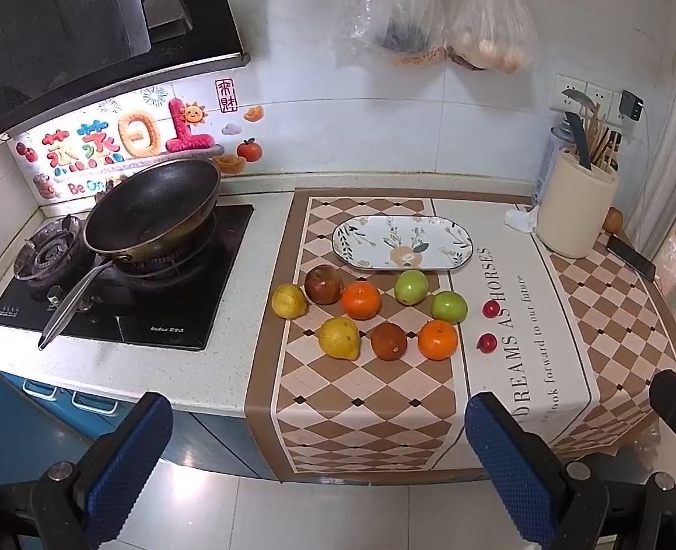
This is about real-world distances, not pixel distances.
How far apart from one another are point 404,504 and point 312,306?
856 millimetres

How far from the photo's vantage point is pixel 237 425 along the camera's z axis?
0.534m

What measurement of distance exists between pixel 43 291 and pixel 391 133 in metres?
0.924

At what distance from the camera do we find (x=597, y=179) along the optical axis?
1.775 feet

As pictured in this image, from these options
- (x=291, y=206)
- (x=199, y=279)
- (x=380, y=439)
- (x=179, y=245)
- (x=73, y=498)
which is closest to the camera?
(x=73, y=498)

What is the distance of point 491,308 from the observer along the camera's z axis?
569 mm

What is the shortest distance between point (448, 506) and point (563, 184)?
1.035 meters

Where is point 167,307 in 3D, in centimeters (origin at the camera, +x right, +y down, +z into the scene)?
(-32.0, 6.0, 61.3)

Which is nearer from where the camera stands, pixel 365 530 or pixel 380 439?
pixel 380 439

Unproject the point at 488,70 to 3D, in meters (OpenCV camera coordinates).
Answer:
(0.324, -0.434, 0.622)

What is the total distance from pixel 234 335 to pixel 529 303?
0.531 m

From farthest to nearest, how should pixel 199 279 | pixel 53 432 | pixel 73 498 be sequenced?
pixel 53 432, pixel 199 279, pixel 73 498

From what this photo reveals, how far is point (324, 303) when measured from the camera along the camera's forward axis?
0.602 metres

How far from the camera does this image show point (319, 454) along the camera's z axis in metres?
0.567

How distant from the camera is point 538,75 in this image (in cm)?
60.6

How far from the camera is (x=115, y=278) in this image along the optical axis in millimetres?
673

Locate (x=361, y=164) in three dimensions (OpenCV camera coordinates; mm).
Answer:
(57, -262, 822)

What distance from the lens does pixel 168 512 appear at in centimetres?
96.4

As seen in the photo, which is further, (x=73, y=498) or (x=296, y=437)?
(x=296, y=437)

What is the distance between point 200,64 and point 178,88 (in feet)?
0.513

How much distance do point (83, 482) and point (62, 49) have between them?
2.488 ft

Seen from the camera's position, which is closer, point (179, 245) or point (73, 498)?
point (73, 498)

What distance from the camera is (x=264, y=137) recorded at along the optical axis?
772 mm
